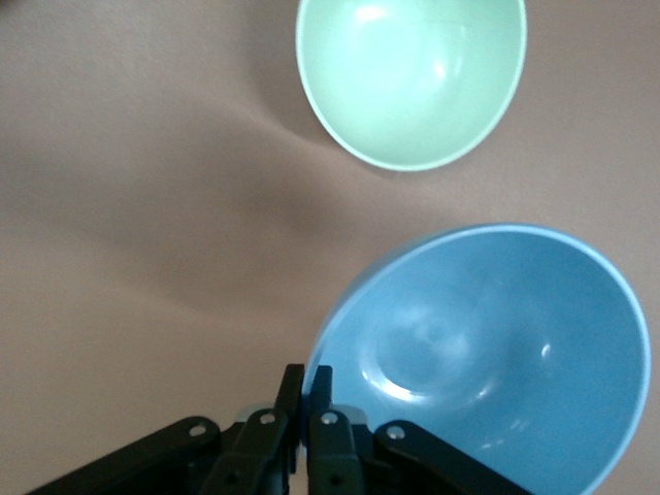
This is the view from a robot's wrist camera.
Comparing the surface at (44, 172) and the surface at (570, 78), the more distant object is the surface at (570, 78).
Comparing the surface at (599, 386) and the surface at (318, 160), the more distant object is the surface at (318, 160).
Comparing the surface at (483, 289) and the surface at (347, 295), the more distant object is the surface at (483, 289).
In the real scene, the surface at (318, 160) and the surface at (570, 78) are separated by 20.5 centimeters, point to point.
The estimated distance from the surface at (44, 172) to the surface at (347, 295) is 23.0 centimeters.
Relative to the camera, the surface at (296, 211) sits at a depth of 29.4 centimeters.
